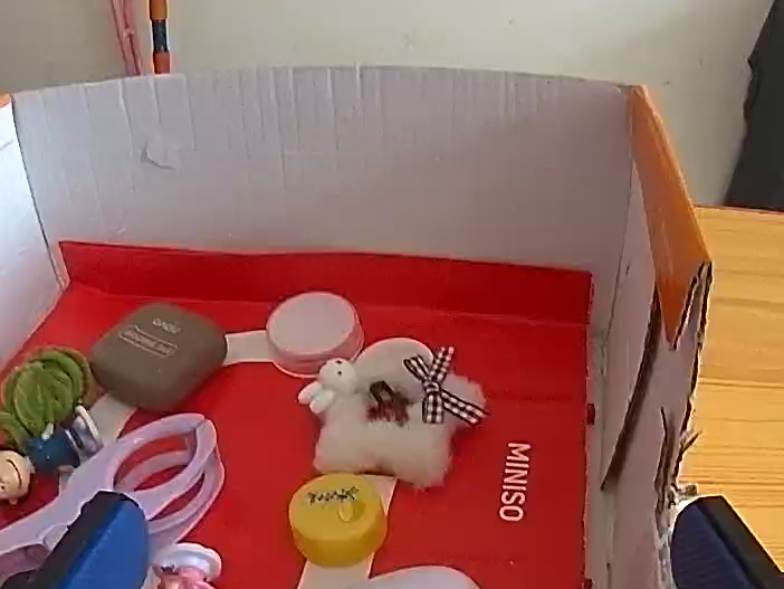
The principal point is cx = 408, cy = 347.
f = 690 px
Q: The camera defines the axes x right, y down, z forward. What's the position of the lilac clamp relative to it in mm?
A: (-85, 56, 210)
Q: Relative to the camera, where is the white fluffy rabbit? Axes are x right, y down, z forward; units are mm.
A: (-3, 34, 238)
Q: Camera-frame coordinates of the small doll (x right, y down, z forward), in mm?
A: (-137, 56, 208)
